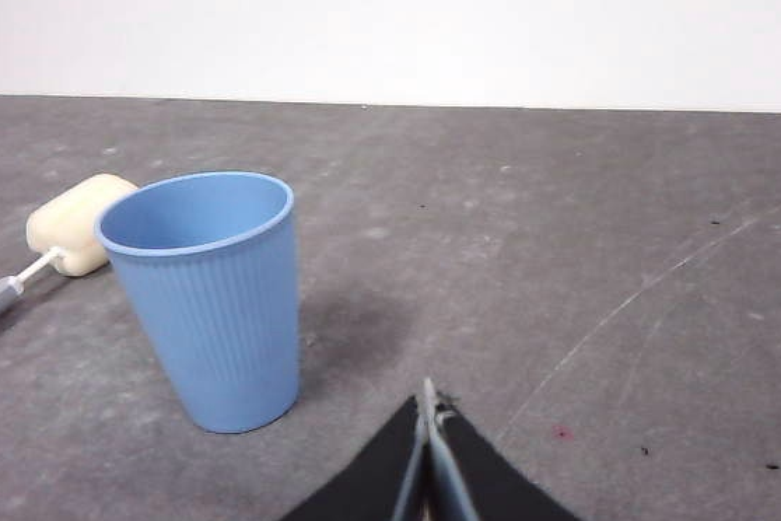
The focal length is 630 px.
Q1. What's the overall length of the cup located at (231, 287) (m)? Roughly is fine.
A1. Approx. 0.12 metres.

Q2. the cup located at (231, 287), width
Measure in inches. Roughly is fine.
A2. Approx. 3 inches.

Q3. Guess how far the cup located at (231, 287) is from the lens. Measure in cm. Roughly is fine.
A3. Approx. 26 centimetres.

